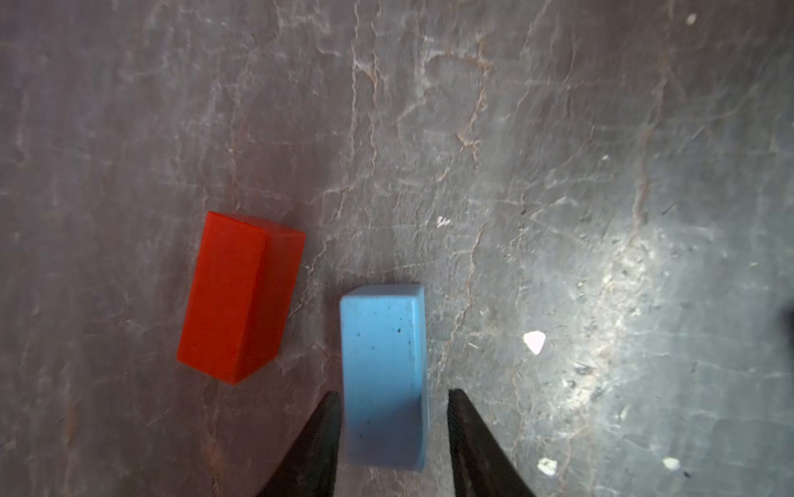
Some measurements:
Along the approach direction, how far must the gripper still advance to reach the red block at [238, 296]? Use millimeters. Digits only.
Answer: 26
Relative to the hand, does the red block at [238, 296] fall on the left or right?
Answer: left
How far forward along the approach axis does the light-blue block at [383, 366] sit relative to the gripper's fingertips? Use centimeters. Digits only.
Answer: 0.8
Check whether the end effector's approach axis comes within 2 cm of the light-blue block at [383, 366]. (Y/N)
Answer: Y
